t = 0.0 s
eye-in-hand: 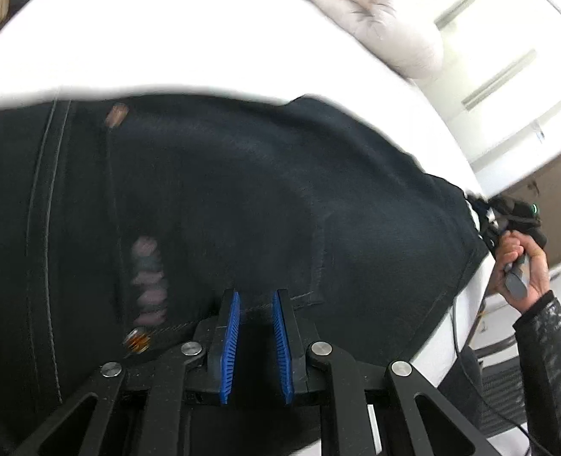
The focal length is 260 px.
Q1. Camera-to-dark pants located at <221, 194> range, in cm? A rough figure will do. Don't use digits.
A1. Thirteen centimetres

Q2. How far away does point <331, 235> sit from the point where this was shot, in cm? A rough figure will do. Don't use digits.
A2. Seventeen centimetres

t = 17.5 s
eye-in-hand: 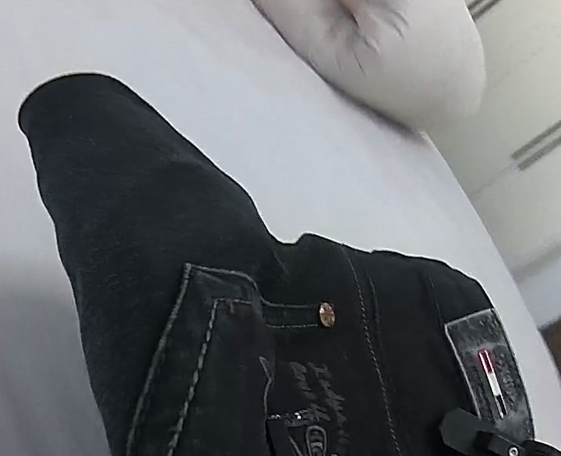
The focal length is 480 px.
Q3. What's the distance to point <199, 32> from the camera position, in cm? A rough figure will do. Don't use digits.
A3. Fifty-five centimetres

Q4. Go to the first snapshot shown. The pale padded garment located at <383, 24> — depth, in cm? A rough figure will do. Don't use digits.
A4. Seventy-four centimetres

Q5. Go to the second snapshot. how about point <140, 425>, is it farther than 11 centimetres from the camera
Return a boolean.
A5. False

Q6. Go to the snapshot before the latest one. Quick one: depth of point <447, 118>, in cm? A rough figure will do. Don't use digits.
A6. One hundred eighty-nine centimetres

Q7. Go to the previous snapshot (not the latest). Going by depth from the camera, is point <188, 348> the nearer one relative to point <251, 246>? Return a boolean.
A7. True

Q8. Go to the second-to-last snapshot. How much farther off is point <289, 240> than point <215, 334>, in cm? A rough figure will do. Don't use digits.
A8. Seven centimetres

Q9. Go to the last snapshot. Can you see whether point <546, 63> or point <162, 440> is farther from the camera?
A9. Point <546, 63>

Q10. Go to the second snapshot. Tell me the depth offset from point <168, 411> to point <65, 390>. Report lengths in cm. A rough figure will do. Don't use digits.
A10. Ten centimetres

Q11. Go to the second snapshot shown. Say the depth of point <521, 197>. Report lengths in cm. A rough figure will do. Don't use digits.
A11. Two hundred fourteen centimetres

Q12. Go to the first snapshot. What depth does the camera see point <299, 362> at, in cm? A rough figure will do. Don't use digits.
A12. Seven centimetres

